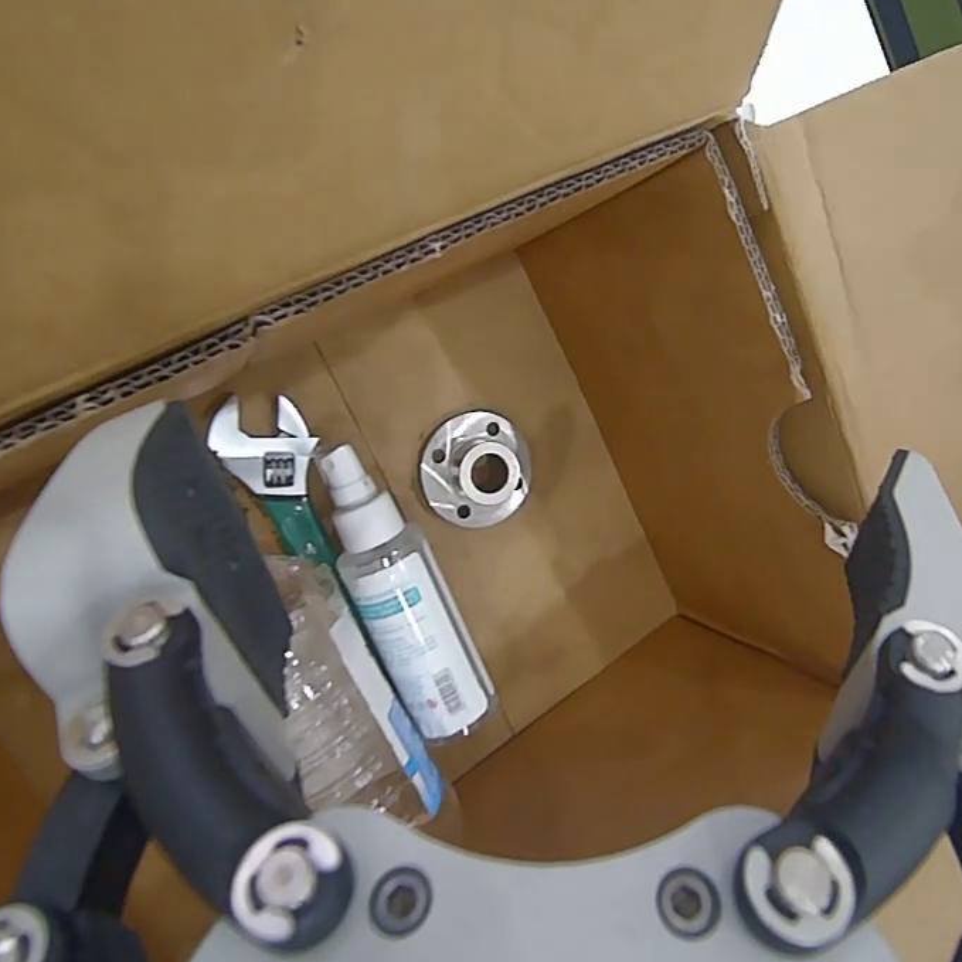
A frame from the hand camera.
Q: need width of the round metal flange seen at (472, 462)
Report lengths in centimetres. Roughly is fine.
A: roughly 5 cm
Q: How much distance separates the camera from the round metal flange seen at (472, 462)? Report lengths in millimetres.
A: It's roughly 314 mm from the lens.
